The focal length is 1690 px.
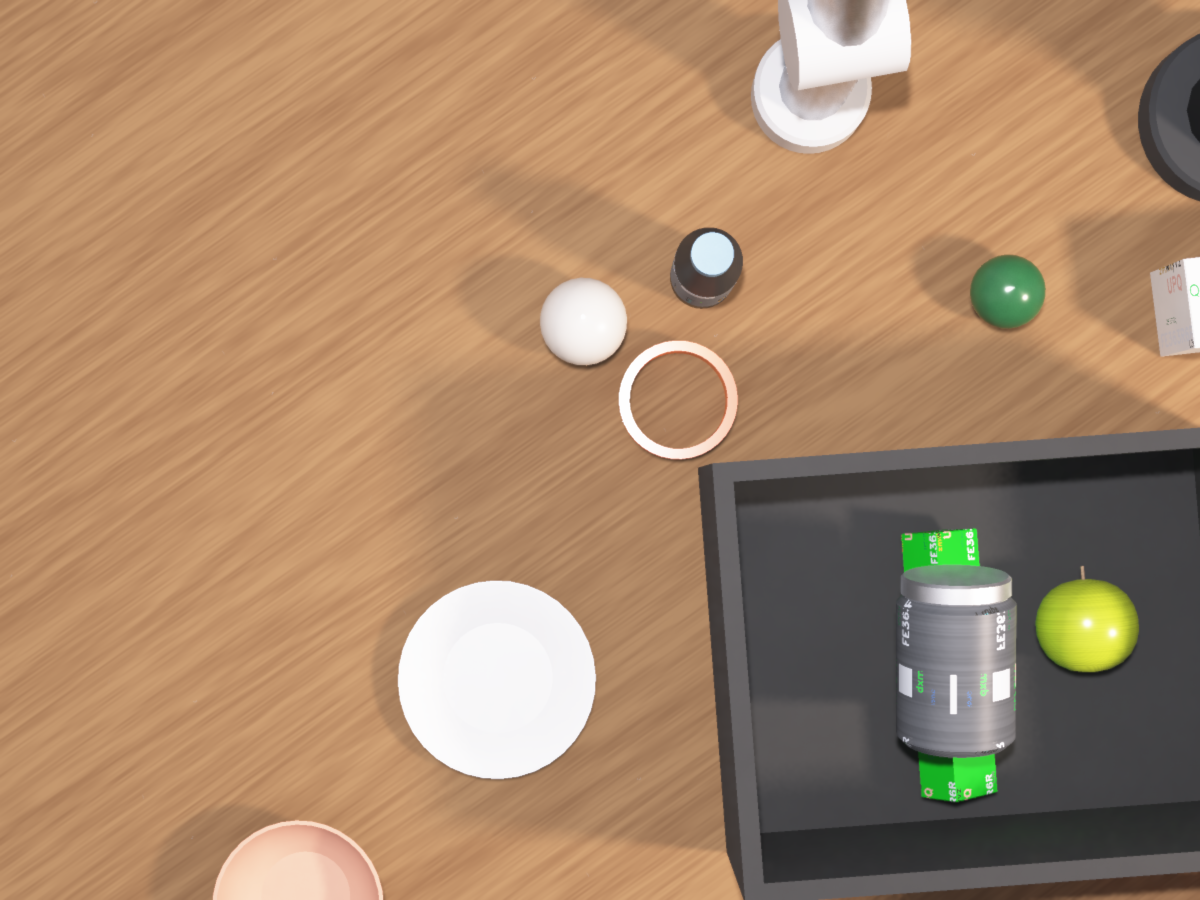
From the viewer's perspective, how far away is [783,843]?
4.153ft

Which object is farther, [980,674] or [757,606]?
[757,606]

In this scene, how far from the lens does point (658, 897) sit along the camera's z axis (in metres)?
1.31

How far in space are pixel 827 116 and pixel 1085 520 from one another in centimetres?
37.3

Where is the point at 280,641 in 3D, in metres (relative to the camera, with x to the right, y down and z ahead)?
(-0.249, 0.149, 1.317)

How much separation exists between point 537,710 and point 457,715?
0.06 m

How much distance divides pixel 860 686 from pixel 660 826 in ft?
0.62

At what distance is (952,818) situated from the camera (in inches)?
51.59

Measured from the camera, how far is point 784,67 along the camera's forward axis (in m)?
1.28

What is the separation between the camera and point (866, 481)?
131.8 centimetres

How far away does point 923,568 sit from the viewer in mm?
1229

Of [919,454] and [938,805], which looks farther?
[938,805]

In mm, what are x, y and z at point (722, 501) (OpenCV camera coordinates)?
(83, 35, 1150)

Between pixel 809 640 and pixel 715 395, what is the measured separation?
0.671 ft

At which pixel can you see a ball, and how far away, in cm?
(1007,291), 126.9 cm

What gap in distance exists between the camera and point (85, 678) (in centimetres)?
131.6

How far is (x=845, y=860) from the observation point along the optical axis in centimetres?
119.4
